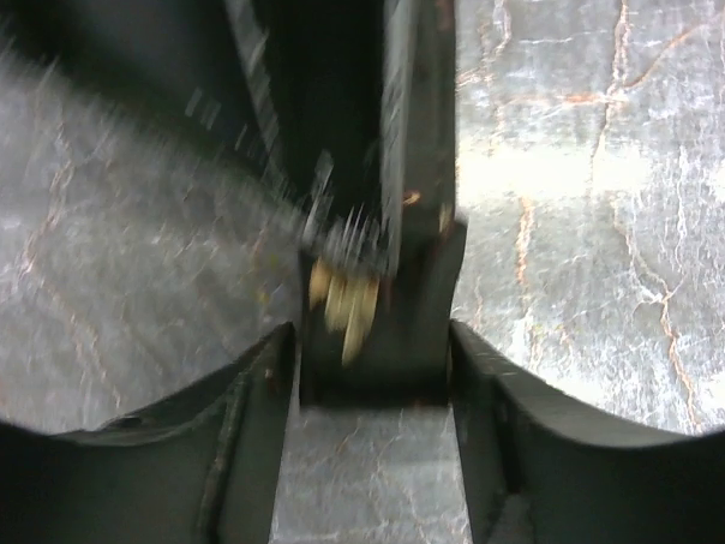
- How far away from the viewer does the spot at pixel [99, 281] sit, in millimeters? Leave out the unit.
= 155
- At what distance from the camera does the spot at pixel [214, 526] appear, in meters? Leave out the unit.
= 0.076
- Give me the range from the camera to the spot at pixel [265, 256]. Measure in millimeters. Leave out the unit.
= 154
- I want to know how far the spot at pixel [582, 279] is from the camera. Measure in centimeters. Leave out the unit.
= 15.6
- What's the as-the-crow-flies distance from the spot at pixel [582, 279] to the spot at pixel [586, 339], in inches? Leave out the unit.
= 0.8
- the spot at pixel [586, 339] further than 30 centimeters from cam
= no
